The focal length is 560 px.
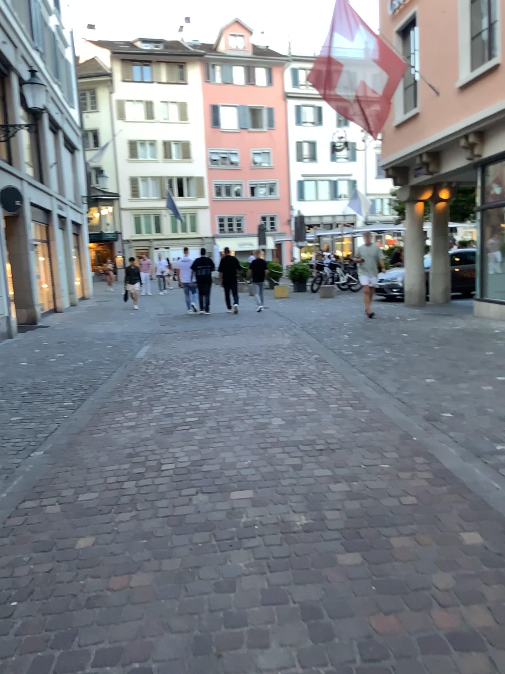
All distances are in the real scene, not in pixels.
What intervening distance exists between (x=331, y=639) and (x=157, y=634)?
0.60 m

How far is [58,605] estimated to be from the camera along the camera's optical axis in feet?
7.09

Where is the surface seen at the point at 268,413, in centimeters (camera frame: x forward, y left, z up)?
(461, -14, -69)

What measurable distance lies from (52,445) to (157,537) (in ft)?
6.16

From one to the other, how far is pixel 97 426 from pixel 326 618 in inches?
120

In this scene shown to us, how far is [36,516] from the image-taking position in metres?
3.02

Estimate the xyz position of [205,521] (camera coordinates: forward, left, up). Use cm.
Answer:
(279, 23, -96)

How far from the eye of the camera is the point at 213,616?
2.04 meters

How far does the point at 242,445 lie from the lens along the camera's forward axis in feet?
12.8

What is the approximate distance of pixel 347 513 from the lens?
279cm

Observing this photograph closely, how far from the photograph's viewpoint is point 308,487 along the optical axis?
10.3ft

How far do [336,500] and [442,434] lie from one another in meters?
1.30

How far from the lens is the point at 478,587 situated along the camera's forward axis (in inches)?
83.7

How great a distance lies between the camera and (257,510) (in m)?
2.88

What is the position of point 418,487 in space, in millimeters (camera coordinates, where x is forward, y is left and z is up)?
(3061, -917, -865)

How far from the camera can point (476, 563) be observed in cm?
229
